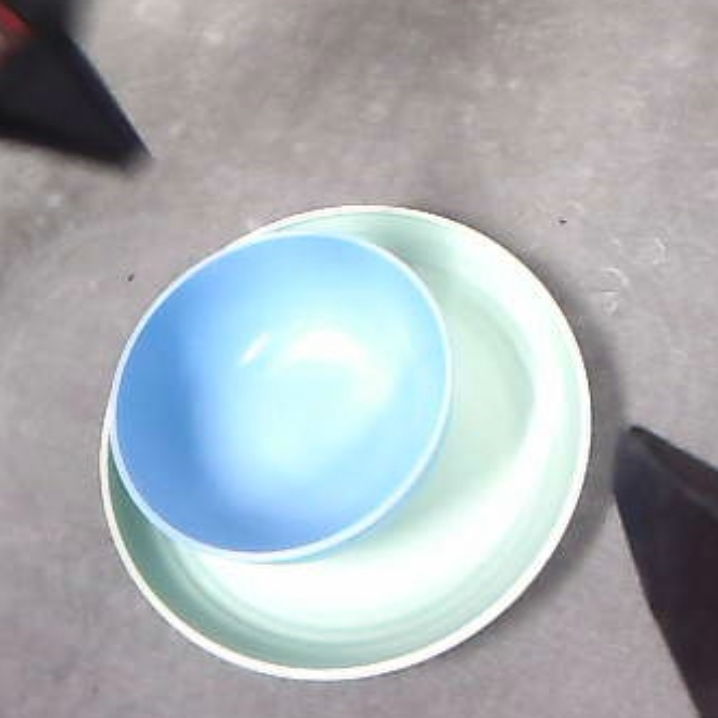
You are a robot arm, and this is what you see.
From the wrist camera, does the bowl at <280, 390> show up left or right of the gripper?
Right.

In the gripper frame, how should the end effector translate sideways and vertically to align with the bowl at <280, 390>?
Right 10 millimetres / down 149 millimetres.

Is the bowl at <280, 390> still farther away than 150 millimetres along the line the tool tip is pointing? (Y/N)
Y.

